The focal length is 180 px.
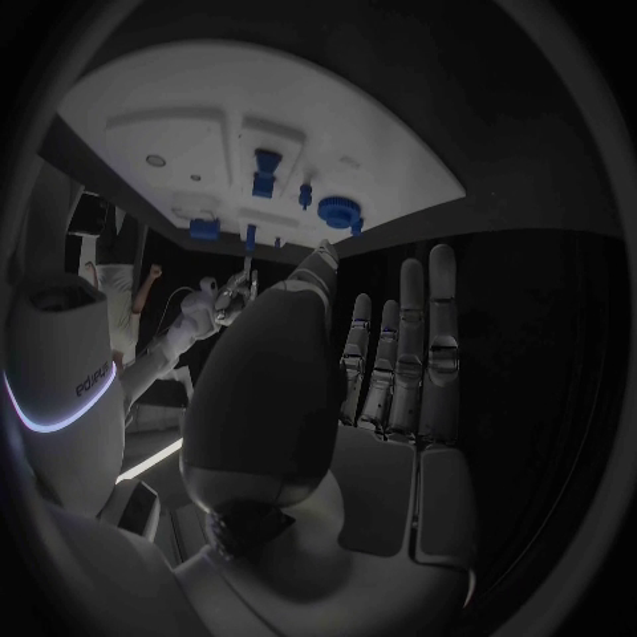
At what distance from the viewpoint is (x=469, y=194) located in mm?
142

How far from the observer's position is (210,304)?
45.6 cm

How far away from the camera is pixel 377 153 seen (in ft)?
0.410

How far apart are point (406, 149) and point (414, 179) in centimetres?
4.1

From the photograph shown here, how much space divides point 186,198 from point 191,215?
0.034 metres

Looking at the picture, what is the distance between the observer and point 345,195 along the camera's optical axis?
0.202 metres

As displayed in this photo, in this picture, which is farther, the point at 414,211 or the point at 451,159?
the point at 414,211

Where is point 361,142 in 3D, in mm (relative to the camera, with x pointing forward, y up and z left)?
(117, 115, -32)

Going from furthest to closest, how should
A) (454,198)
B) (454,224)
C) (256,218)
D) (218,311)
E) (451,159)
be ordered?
(218,311) → (256,218) → (454,224) → (454,198) → (451,159)

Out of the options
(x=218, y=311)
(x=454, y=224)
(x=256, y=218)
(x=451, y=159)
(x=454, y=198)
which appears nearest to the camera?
(x=451, y=159)

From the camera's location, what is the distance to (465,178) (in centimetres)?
12.3

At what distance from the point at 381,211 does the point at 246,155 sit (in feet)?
0.578

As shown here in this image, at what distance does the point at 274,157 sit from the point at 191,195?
16.9 cm

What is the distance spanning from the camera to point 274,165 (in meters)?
0.129

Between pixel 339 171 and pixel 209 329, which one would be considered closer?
pixel 339 171

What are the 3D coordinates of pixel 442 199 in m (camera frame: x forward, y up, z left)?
(0.159, 0.109, -0.135)

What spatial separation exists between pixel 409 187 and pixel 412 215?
0.264 feet

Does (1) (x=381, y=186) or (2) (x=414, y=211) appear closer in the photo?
(1) (x=381, y=186)

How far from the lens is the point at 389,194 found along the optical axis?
18.1 centimetres

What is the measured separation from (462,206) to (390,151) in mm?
124

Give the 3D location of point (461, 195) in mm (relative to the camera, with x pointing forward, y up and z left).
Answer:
(141, 106, -147)

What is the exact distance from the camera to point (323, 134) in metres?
0.115

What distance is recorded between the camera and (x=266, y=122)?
0.338ft
